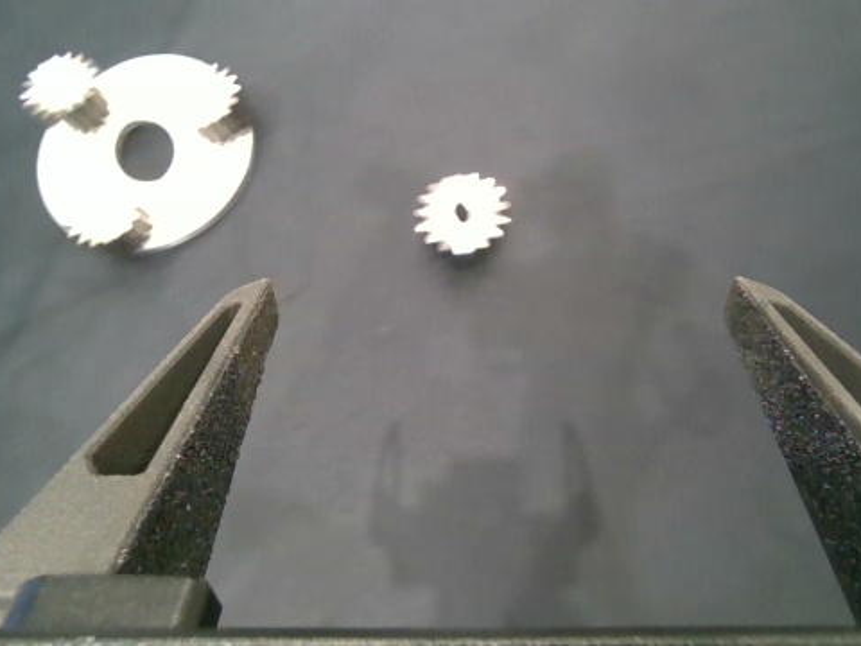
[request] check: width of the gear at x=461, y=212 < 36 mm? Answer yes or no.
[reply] No
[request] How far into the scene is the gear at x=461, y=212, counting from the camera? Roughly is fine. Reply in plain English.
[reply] 361 mm.
